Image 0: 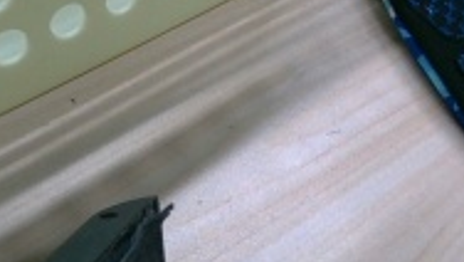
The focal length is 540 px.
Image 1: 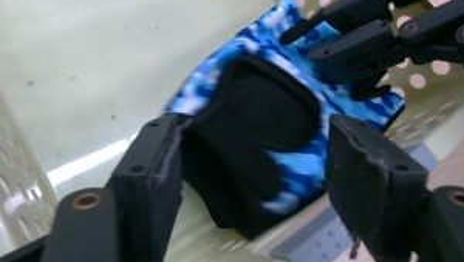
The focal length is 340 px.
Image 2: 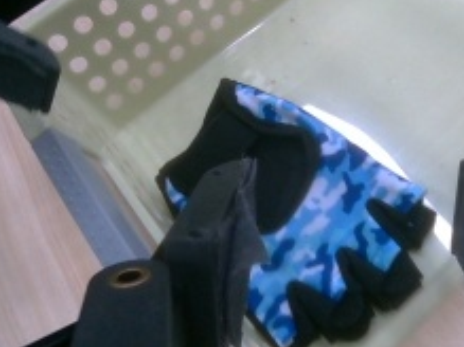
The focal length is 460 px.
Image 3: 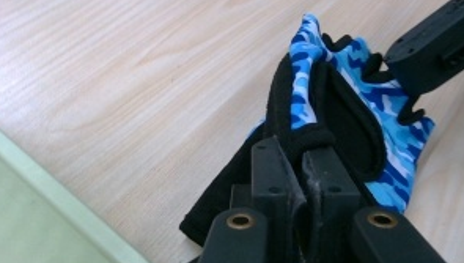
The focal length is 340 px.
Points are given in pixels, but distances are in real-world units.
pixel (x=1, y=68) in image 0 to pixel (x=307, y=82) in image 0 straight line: 3.2 inches
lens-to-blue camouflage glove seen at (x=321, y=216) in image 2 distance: 7.8 inches
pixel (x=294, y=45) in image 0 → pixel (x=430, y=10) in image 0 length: 1.9 inches
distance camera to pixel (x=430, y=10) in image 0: 6.8 inches
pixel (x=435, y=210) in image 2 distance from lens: 8.1 inches
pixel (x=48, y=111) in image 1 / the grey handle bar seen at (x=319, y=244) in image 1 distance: 6.1 inches
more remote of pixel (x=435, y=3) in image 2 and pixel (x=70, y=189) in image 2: pixel (x=435, y=3) in image 2
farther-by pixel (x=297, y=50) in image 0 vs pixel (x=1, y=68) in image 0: 1.5 inches
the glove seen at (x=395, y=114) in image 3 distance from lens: 6.5 inches
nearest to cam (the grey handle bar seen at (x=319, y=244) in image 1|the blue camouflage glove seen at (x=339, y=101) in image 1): the grey handle bar
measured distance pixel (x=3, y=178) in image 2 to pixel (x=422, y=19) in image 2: 10.6 inches
